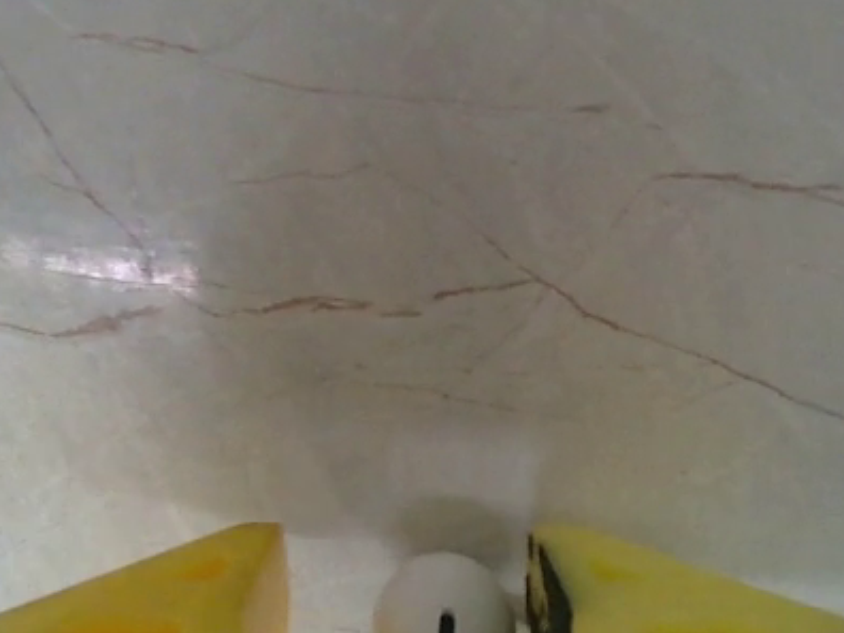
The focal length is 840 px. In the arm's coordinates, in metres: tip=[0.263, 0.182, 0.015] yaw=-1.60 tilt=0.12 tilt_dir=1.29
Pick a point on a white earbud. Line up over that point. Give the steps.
White earbud: pixel (442, 612)
Going straight down, the gripper lands at: (406, 568)
Error right in the picture ~ 0.004 m
Error up in the picture ~ -0.001 m
Picture right, in the arm's axes = (cos(yaw), sin(yaw)) = (cos(-1.60), sin(-1.60)) = (-0.029, -1.000)
Picture up, in the arm's axes = (-sin(yaw), cos(yaw)) = (1.000, -0.029)
Move = error right * picture right + error up * picture up = 0.004 * (-0.029, -1.000) + (-0.001) * (1.000, -0.029) = (-0.001, -0.004) m
Target = tip + move = (0.263, 0.182) + (-0.001, -0.004) = (0.262, 0.178) m
Length of the move = sqrt((-0.001)**2 + (-0.004)**2) = 0.004 m
Already lined up (within 0.02 m)? 0.004 < 0.02, so yes
